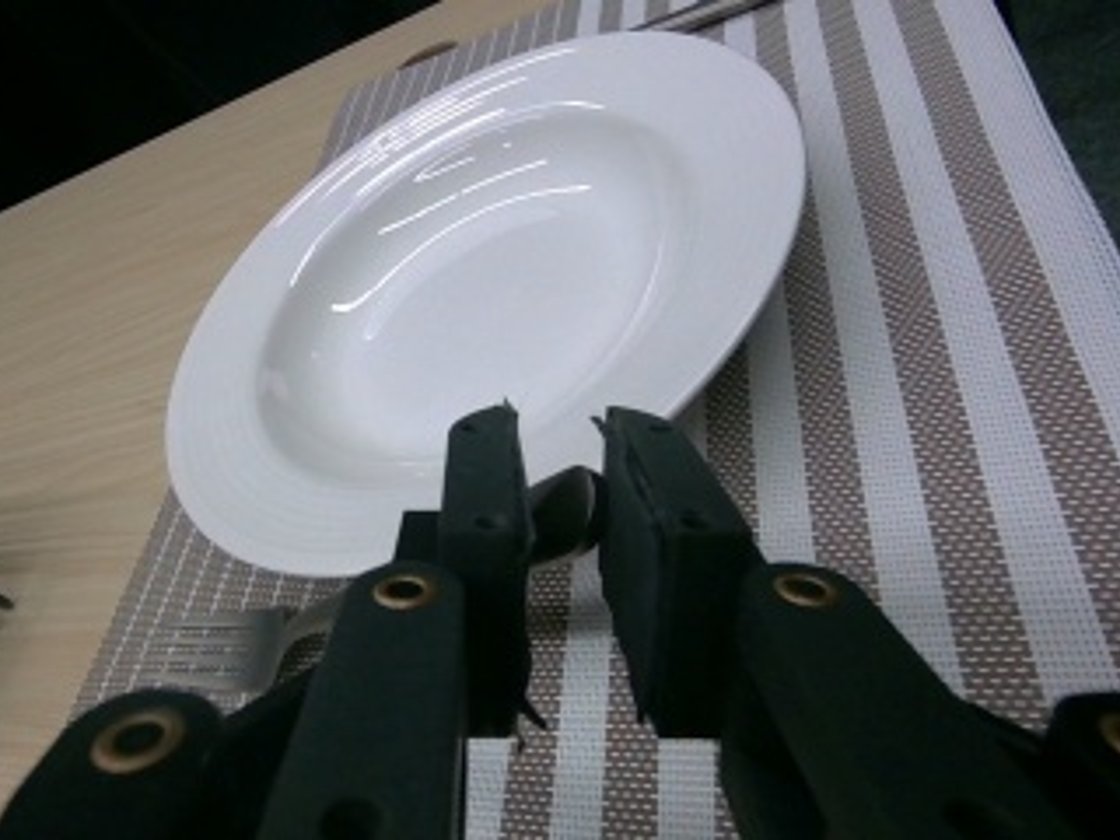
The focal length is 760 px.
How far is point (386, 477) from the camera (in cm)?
21.4
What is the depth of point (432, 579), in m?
0.07
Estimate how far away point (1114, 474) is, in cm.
14.5
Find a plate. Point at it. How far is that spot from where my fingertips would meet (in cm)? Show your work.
Where the fingertips would meet: at (552, 463), depth ≈ 11.2 cm
Plate: at (526, 253), depth ≈ 26.3 cm
Ahead = object depth - fingertip depth = 26.3 - 11.2 = 15.1 cm
Right of the fingertips ≈ 0.3 cm
Down from the fingertips ≈ -6.4 cm
Distance = √(ahead² + right² + down²) = √(15.1² + 0.3² + (-6.4)²) = 16.4 cm
